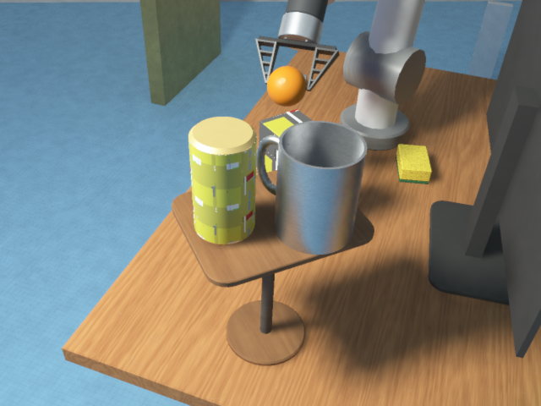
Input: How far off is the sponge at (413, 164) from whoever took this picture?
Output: approximately 104.0 cm
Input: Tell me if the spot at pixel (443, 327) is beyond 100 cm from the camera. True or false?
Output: false
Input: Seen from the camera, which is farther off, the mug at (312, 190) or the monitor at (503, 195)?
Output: the monitor
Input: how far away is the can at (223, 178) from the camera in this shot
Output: approximately 53.1 cm
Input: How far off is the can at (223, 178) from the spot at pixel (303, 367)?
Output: approximately 31.9 cm
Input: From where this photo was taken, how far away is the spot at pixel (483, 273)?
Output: approximately 85.6 cm
